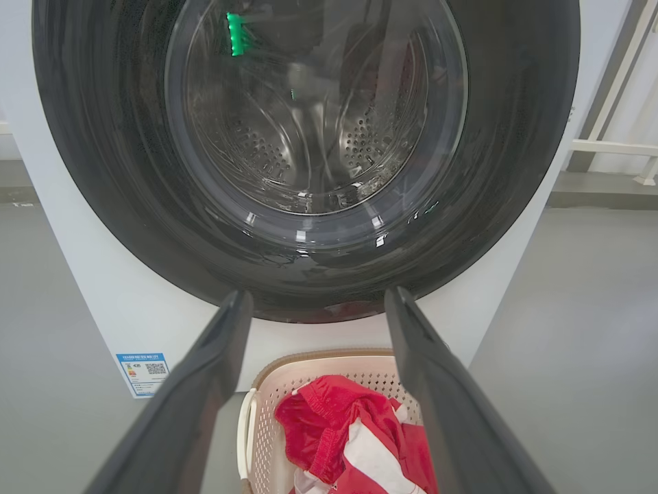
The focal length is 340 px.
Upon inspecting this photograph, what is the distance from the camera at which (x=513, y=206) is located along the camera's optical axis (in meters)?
0.38

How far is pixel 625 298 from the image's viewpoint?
34.66 inches

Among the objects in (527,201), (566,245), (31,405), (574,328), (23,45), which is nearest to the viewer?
(23,45)

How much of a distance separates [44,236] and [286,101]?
88.3 cm

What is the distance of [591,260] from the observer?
1027 millimetres

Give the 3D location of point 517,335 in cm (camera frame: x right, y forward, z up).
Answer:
(42.3, 75.1, -20.0)

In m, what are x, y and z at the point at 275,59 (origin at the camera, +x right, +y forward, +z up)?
(-0.056, 0.335, 0.193)

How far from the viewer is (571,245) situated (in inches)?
43.42

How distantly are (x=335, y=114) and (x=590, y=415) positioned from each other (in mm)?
681

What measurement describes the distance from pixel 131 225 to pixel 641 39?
5.872 ft

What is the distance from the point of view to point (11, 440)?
0.50 m

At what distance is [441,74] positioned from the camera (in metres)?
0.34

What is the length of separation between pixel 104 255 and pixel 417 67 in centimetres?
41.8

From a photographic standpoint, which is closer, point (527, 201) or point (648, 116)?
point (527, 201)

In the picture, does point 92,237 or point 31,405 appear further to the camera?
point 31,405

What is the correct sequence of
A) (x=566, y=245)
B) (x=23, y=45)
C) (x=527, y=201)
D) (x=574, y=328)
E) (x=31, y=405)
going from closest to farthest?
(x=23, y=45)
(x=527, y=201)
(x=31, y=405)
(x=574, y=328)
(x=566, y=245)

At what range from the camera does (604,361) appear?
693mm

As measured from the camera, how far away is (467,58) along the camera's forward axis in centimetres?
31.4

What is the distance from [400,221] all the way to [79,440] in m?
0.59

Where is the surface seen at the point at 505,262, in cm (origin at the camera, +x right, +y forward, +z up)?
(25.1, 47.6, -2.2)

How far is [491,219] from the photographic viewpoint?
1.281 feet

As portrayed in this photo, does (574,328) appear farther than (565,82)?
Yes

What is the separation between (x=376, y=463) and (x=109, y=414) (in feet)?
1.52
